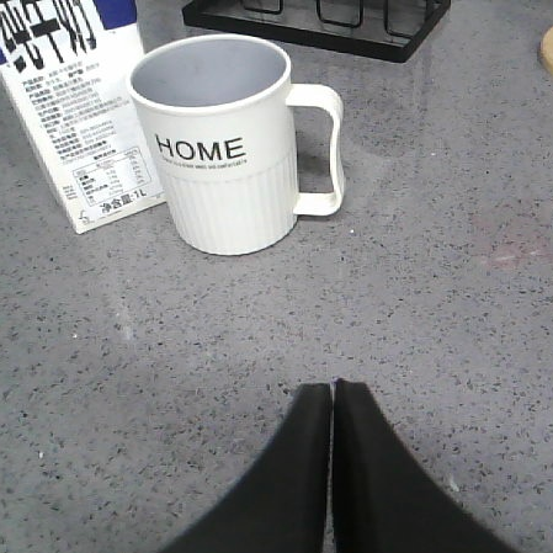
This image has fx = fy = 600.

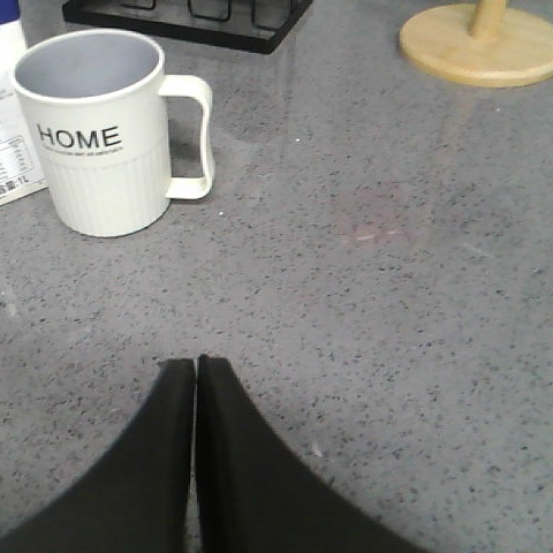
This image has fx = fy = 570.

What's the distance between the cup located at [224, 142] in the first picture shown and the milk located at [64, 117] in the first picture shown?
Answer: 4.0 in
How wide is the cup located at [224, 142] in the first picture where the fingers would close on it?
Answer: 4.0 in
